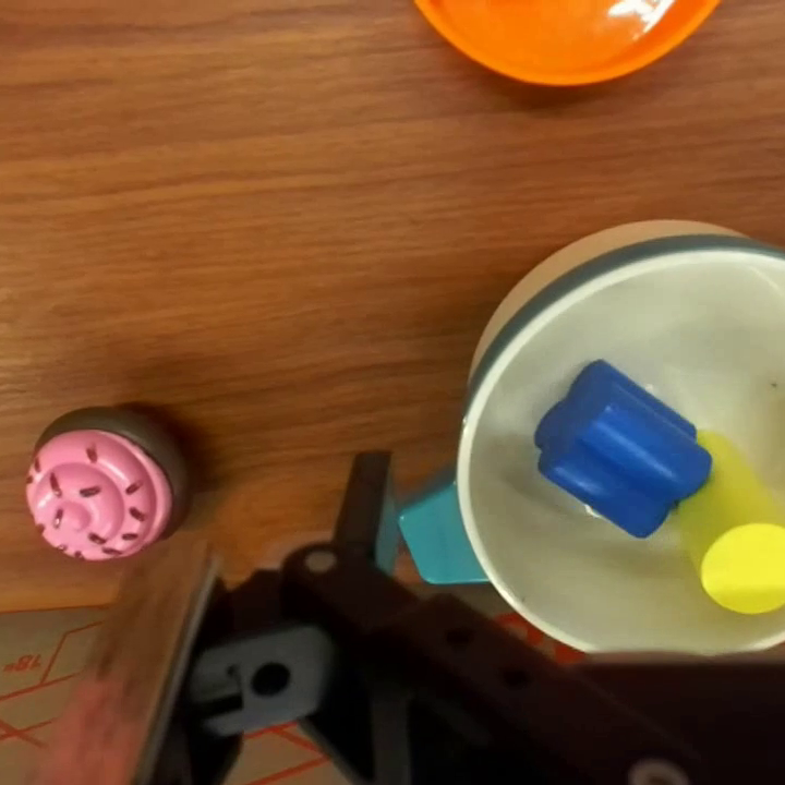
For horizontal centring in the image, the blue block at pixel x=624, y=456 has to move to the left.
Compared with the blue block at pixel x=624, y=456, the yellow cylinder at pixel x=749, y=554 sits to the right in the photo.
